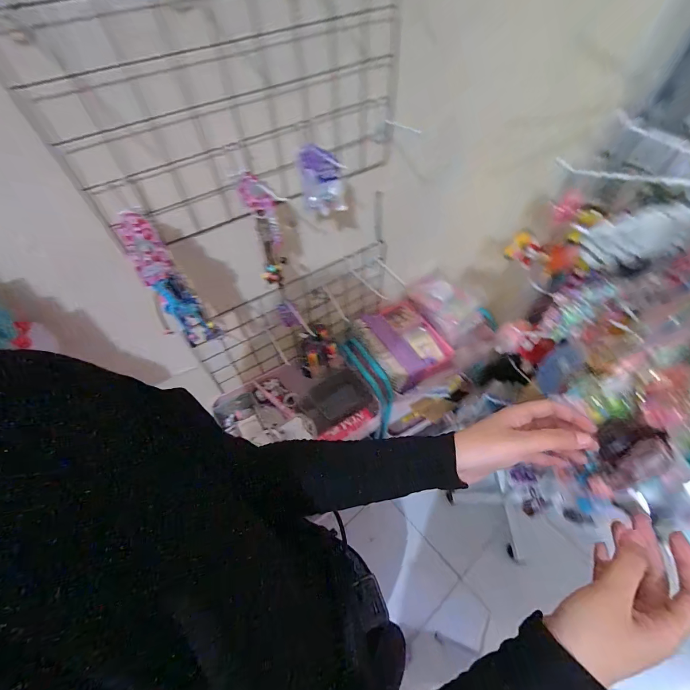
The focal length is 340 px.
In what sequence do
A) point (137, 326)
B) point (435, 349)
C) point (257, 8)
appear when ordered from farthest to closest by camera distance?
1. point (435, 349)
2. point (137, 326)
3. point (257, 8)

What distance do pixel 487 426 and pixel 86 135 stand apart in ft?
1.87

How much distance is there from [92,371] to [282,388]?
67.0 centimetres

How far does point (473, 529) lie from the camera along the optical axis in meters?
1.26

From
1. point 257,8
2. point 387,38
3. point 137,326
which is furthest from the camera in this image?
point 137,326

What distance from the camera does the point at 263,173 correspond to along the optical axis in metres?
0.58

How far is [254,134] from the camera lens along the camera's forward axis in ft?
1.73

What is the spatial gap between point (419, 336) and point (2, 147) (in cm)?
86.9

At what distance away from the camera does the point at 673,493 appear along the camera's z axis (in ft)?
1.49

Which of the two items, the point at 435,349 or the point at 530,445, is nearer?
the point at 530,445

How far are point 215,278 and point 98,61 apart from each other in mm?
360

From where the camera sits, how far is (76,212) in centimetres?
45.9

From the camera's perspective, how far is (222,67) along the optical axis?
437mm

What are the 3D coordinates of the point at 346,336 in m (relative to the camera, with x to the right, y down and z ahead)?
(0.004, -0.024, 0.993)

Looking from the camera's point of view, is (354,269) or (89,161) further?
(354,269)

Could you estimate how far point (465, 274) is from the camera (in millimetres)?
1063

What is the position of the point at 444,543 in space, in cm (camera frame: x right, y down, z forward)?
(37.2, 74.4, 126.3)

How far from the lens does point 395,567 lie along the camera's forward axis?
1260 millimetres

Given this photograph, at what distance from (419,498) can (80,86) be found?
144.8 centimetres

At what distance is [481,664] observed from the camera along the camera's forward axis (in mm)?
278

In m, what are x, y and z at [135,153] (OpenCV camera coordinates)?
(-0.278, -0.254, 0.448)

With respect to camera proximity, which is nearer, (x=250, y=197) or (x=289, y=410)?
(x=250, y=197)

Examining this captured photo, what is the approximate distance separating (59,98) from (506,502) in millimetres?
1517
